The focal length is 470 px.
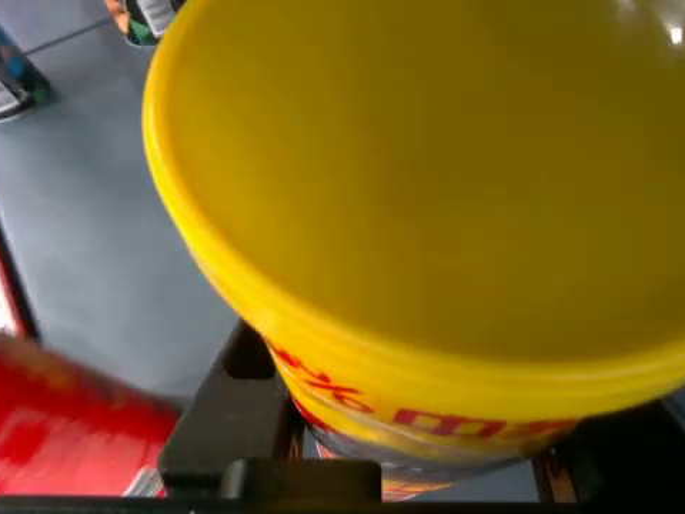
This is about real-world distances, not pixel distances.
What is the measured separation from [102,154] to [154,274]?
5.01 inches

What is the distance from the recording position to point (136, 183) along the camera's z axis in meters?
0.361

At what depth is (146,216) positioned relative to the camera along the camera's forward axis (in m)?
0.345

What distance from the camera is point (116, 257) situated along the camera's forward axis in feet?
1.078

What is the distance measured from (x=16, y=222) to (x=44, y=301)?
7.7cm

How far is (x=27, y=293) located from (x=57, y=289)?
0.066 ft

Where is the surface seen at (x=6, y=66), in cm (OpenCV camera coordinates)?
(-26.0, -14.8, 37.5)

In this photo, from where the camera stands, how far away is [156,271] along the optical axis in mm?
321

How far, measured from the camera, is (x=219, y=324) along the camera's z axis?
29.7 centimetres

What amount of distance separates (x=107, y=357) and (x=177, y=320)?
45 mm

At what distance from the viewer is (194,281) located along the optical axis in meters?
0.314

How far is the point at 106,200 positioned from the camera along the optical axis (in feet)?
1.164

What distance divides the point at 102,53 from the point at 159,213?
0.202 metres

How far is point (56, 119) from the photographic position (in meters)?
0.401

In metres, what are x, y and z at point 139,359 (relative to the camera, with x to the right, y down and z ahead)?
(-0.123, 0.062, 0.290)

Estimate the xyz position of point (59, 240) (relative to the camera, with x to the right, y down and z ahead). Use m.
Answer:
(-0.200, -0.012, 0.339)

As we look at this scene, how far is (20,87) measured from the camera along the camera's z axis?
1.273ft

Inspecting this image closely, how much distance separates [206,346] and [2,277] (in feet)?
0.520
